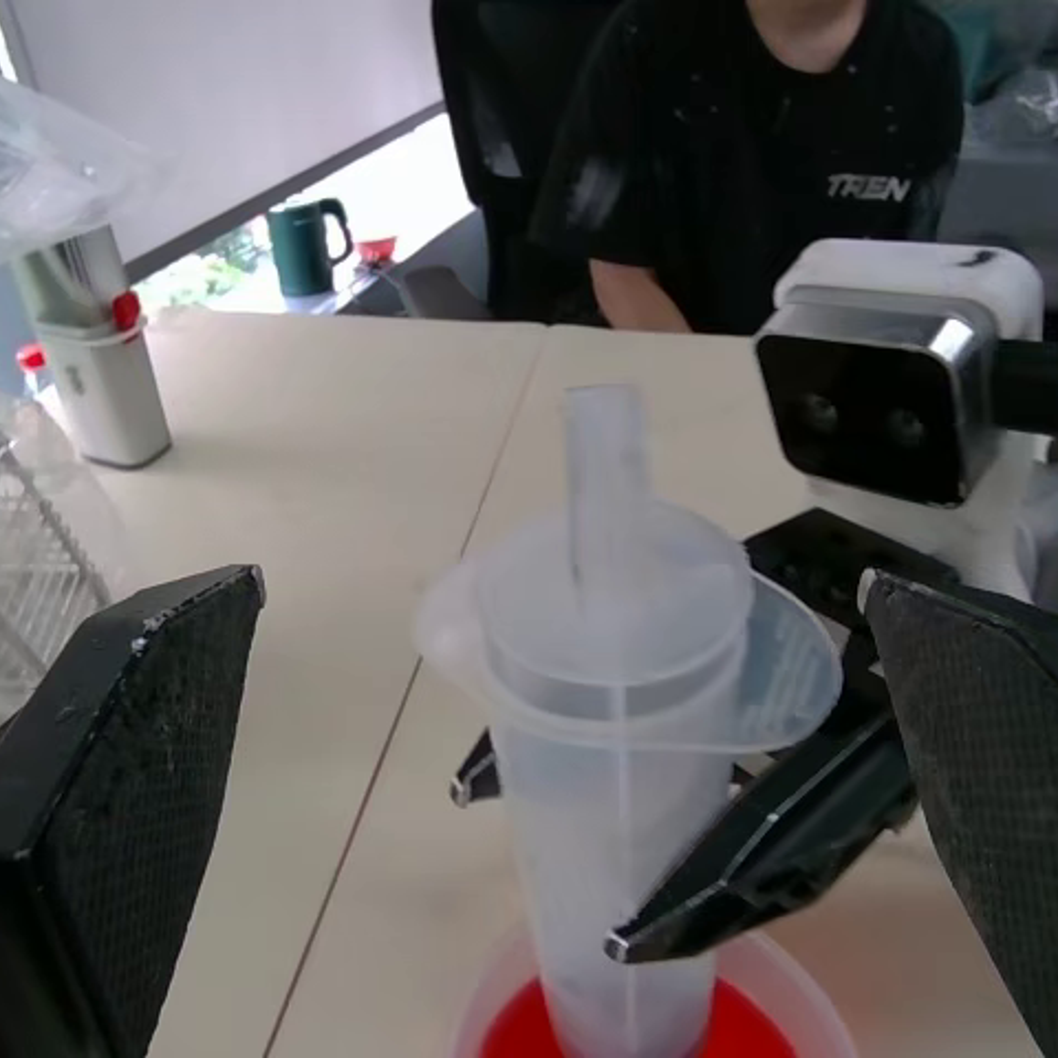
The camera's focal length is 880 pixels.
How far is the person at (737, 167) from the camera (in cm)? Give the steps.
True size ~ 41.6 cm
Edge pixels: (547, 167), (953, 167)
Size in the image = 953 - 547 = 406 px
Distance from the camera = focal length * true size / size in the image = 880 * 41.6 / 406 = 90.2 cm
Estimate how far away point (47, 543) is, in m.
0.37
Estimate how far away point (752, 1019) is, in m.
0.22
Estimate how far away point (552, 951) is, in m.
0.18
